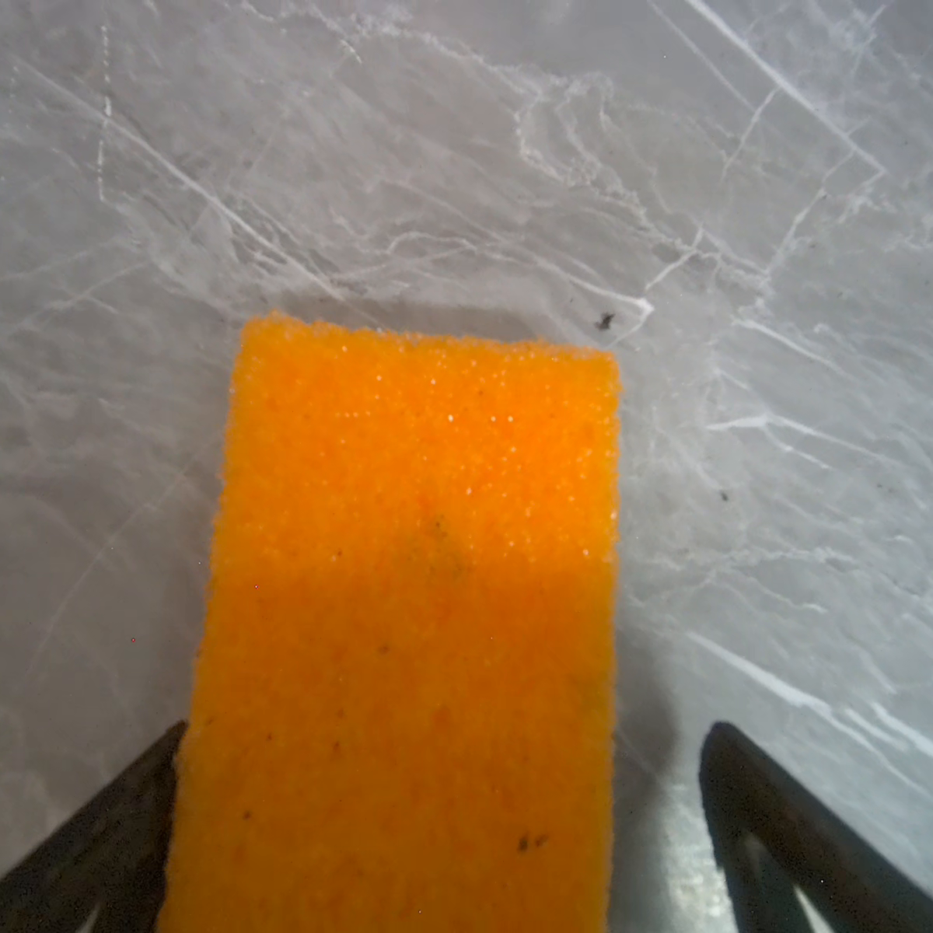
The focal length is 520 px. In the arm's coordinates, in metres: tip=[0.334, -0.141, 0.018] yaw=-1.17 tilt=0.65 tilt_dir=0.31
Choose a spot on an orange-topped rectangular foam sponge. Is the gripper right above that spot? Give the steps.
Orange-topped rectangular foam sponge: at (397, 753)
Spot straight below the gripper: (449, 760)
Gap right in the picture ≈ -0.010 m
Gap up in the picture ≈ 0.005 m
Picture right, in the arm's axes = (cos(yaw), sin(yaw)) = (cos(-1.17), sin(-1.17)) = (0.390, -0.921)
Picture up, in the arm's axes = (-sin(yaw), cos(yaw)) = (0.921, 0.390)
Move = gap right × picture right + gap up × picture up = -0.010 × (0.390, -0.921) + 0.005 × (0.921, 0.390) = (0.001, 0.011) m
New position = tip + move = (0.334, -0.141) + (0.001, 0.011) = (0.335, -0.130) m
Length of the move = √(0.001² + 0.011²) = 0.011 m
Lined up (within 0.02 m)? 0.011 < 0.02, so yes
